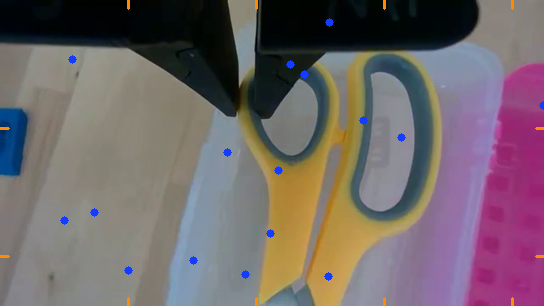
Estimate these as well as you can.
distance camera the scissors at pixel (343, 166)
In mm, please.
91 millimeters
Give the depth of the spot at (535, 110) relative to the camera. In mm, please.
152 millimeters
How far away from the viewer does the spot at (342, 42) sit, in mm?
35 millimeters
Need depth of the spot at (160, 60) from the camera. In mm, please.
64 millimeters
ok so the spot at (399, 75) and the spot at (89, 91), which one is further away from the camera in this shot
the spot at (89, 91)
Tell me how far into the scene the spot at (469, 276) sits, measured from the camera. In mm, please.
147 millimeters
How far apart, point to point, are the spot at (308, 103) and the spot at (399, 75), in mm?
71 millimeters
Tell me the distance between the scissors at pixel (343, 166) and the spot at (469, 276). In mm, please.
119 millimeters
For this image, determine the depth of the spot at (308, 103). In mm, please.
171 millimeters
